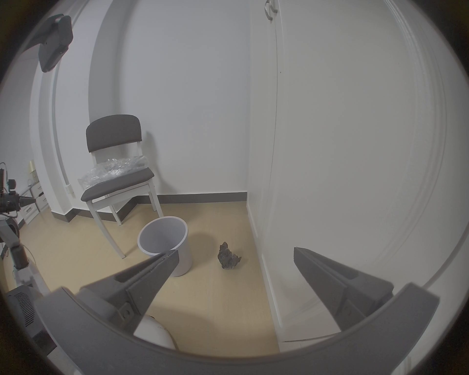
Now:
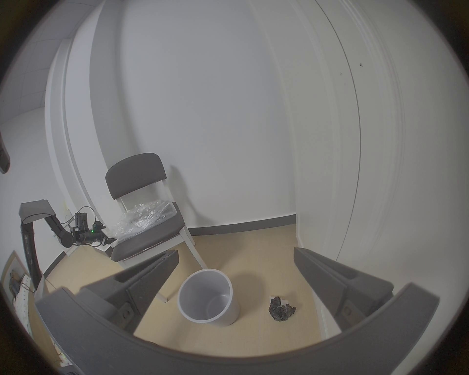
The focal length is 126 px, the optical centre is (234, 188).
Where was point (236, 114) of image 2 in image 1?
[213, 98]
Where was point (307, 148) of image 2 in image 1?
[257, 126]
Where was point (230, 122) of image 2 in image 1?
[207, 104]
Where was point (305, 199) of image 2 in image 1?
[253, 166]
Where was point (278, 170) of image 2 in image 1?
[239, 150]
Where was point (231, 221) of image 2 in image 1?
[192, 191]
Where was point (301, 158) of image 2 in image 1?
[253, 135]
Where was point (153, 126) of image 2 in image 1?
[140, 93]
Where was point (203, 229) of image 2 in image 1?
[166, 197]
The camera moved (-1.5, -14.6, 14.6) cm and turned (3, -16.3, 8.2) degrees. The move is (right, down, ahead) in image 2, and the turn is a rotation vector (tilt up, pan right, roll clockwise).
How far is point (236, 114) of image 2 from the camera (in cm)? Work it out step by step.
Same point in image 1: (213, 98)
Lens distortion: too large to triangulate
Depth ≈ 66.2 cm
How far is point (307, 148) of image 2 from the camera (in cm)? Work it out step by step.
Same point in image 1: (257, 126)
Lens distortion: too large to triangulate
Depth ≈ 33.9 cm
